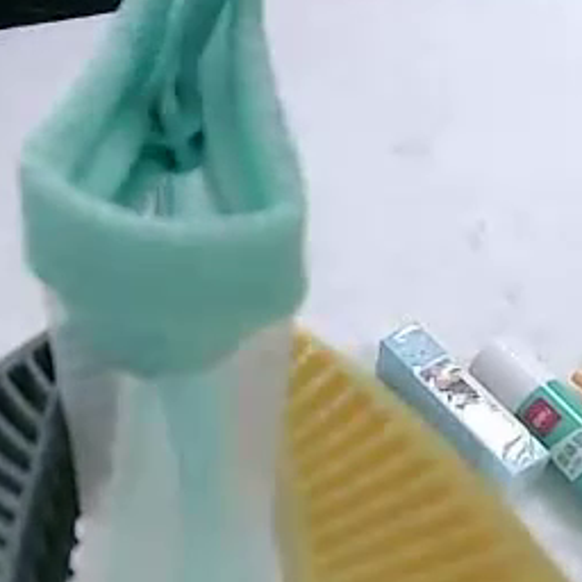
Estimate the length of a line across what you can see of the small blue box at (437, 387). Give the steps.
Actual span ≈ 5.3 cm
Edge pixels: (386, 336), (526, 476)
Span in pixels = sqrt((526 - 386)^2 + (476 - 336)^2) = 198 px
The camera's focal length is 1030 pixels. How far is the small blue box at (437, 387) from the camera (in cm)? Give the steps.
Distance = focal length * actual span / span in pixels = 1030 * 5.3 / 198 = 27.6 cm
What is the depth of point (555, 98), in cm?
41.4
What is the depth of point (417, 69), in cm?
42.5
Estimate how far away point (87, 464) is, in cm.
11.4
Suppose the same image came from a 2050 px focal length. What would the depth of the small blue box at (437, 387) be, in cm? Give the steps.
Distance = focal length * actual span / span in pixels = 2050 * 5.3 / 198 = 54.9 cm
